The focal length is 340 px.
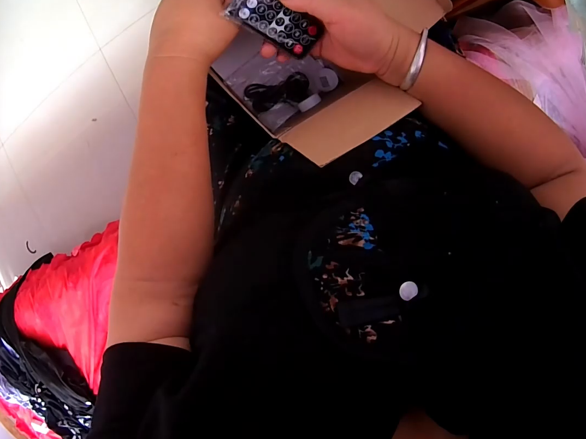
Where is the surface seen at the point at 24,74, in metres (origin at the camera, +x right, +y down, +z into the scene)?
(-0.992, -0.540, 0.874)

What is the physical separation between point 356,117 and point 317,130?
3.7 centimetres

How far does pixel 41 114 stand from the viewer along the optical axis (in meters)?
0.923

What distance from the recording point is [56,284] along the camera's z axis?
639mm

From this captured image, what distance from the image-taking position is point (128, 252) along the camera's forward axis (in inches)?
9.23

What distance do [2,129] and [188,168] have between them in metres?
1.316

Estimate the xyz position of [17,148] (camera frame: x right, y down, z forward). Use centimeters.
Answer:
(-106.8, -27.1, 97.0)

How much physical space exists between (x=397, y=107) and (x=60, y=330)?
2.764 ft

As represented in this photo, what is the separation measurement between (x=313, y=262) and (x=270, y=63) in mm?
314

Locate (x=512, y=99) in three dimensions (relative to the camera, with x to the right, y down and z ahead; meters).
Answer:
(0.196, -0.099, 0.234)

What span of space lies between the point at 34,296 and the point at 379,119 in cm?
88.0

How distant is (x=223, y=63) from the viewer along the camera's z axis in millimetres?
389

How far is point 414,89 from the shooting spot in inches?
10.70

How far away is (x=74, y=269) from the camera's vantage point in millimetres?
631

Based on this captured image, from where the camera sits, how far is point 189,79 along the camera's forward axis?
9.33 inches

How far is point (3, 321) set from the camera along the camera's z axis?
686 millimetres

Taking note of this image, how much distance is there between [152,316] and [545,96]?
0.647 m

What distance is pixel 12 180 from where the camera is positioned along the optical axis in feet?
3.341
